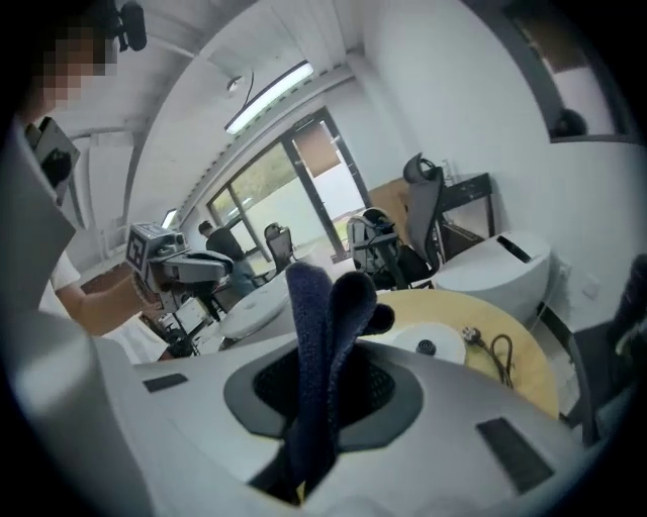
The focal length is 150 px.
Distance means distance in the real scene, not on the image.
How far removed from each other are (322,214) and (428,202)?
209.5 cm

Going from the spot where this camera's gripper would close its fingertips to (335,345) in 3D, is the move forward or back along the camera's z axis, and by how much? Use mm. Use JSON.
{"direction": "back", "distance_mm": 27}

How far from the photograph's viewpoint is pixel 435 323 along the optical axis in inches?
10.63

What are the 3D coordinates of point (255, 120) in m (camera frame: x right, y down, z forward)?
(-1.131, -2.209, 1.855)

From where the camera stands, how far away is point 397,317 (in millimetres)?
351

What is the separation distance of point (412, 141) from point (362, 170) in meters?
0.819

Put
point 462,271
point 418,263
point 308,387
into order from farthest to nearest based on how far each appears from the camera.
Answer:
point 418,263 > point 462,271 > point 308,387

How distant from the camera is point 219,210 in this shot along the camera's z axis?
3.316 m

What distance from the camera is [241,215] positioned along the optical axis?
3190 millimetres

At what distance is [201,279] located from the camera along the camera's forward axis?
0.197 meters

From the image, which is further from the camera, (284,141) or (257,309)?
(284,141)

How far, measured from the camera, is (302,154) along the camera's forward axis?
7.714 ft

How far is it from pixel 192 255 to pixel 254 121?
2888 mm

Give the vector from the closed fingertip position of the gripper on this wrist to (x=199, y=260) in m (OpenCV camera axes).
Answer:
(-0.213, -0.046, 0.117)

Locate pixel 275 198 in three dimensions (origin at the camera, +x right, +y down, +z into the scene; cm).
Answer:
(-97.3, -114.2, 281.7)

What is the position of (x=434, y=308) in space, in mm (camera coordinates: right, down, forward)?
(264, 127, 311)

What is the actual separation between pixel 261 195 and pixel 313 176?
3.917 feet

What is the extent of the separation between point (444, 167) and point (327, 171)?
177.7 cm

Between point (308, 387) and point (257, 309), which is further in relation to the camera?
point (257, 309)

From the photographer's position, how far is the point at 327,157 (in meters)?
2.273

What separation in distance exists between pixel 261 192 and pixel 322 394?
336.8 centimetres

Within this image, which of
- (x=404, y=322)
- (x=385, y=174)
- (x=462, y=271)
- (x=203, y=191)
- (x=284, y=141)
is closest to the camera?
(x=404, y=322)

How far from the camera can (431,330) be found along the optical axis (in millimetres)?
258

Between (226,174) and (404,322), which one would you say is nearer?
(404,322)

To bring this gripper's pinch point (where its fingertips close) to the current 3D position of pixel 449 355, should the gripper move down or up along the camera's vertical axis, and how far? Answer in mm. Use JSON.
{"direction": "down", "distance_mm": 122}

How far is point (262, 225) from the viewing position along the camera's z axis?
3149 mm

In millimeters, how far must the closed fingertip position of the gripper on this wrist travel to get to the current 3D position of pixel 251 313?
126
